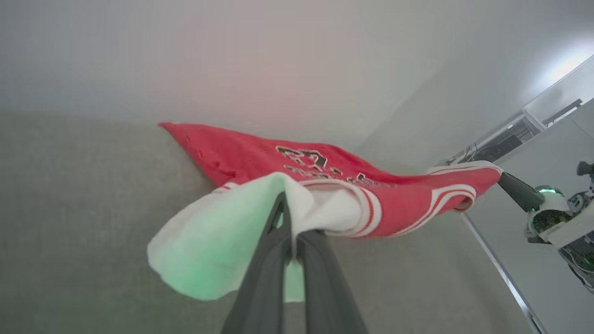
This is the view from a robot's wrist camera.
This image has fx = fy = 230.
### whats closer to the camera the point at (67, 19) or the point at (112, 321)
the point at (112, 321)

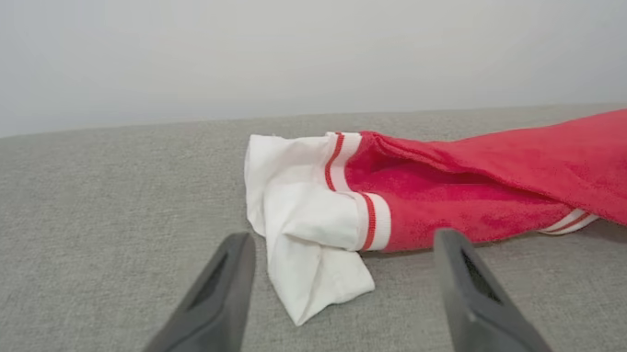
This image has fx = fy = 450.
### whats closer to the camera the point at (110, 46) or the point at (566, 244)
the point at (566, 244)

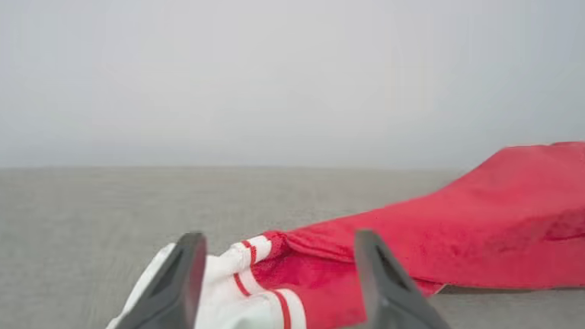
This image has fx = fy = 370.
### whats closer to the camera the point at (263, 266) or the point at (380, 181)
the point at (263, 266)

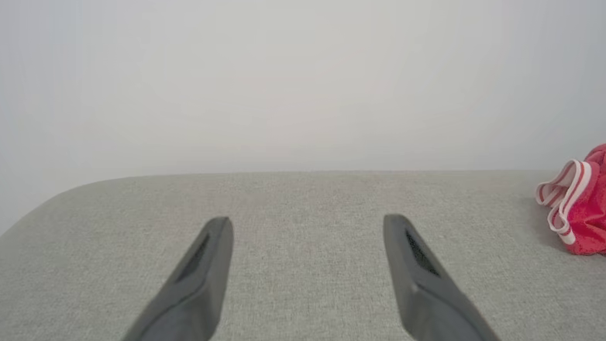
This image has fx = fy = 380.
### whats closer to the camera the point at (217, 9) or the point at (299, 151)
the point at (217, 9)

